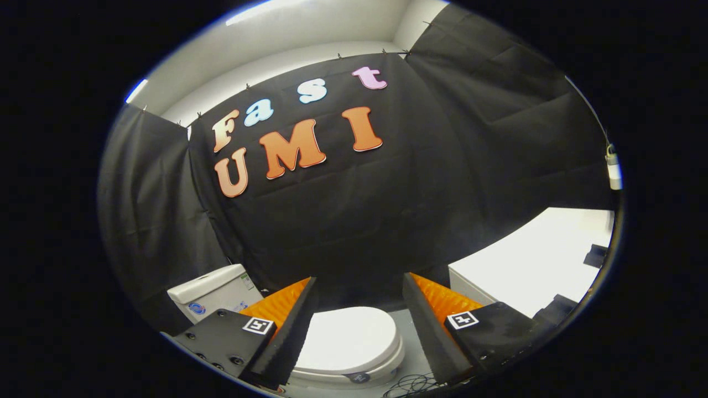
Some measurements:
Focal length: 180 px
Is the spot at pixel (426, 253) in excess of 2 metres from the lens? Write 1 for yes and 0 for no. 0
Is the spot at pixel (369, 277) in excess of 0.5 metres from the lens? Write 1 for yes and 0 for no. 1
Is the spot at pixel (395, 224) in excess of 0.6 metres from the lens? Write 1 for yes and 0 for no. 1
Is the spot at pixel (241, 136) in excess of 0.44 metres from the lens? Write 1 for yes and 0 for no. 1
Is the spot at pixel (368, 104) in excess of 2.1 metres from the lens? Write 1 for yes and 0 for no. 0
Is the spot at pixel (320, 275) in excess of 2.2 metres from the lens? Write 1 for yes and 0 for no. 0
